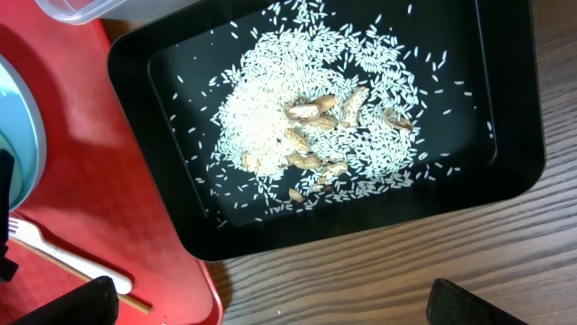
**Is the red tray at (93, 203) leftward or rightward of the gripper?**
Left

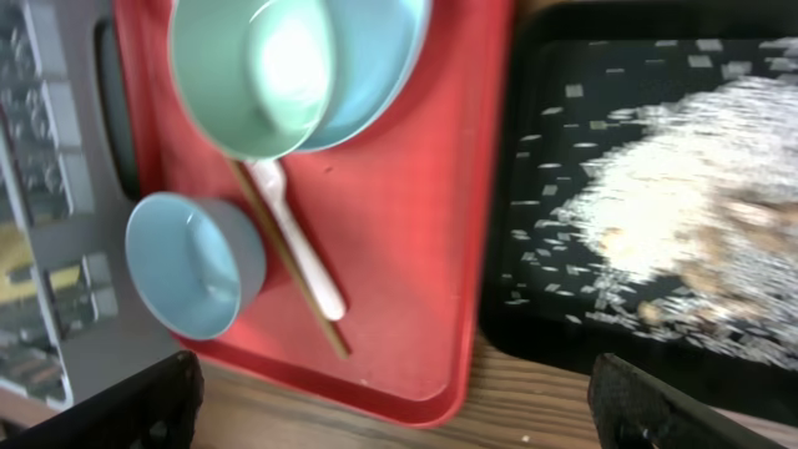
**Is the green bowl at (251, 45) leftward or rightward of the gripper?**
Left

